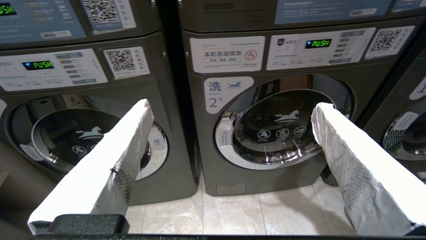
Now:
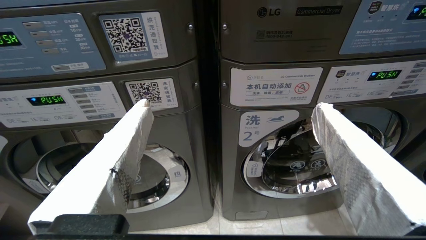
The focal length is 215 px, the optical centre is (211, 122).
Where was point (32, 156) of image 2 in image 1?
[27, 123]
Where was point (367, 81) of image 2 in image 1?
[305, 49]
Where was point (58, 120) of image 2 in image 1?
[49, 84]
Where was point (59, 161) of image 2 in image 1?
[51, 128]
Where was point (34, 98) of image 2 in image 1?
[28, 63]
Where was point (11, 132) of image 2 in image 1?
[9, 96]
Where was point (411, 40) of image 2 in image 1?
[330, 12]
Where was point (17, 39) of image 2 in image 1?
[13, 9]
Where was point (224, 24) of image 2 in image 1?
[179, 0]
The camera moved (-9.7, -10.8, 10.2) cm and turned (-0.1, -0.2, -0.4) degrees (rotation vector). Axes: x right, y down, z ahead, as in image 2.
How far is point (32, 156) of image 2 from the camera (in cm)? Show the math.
Match in image 1: (27, 123)
Lens distortion: small
With the camera's turn undone = (27, 123) rotated by (0.1, 0.2, 0.4) degrees = (28, 121)
Shift in y = 121 − 156 = -35 px
Pixels from centre = 121 − 122 = -1 px
Depth = (focal length × move down − pixels from centre × move ahead) ÷ shift = (215 × (-10.8) − (-1) × 10.2) ÷ (-35) = (-2322 − (-10.2)) ÷ (-35) = -2311.8 ÷ (-35) = 66.1 cm
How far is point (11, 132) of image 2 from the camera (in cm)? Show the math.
Match in image 1: (9, 96)
Lens distortion: small
With the camera's turn undone = (9, 96) rotated by (0.1, 0.2, 0.4) degrees = (11, 94)
Shift in y = 94 − 132 = -38 px
Pixels from centre = 94 − 122 = -28 px
Depth = (focal length × move down − pixels from centre × move ahead) ÷ shift = (215 × (-10.8) − (-28) × 10.2) ÷ (-38) = (-2322 − (-285.6)) ÷ (-38) = -2036.4 ÷ (-38) = 53.6 cm
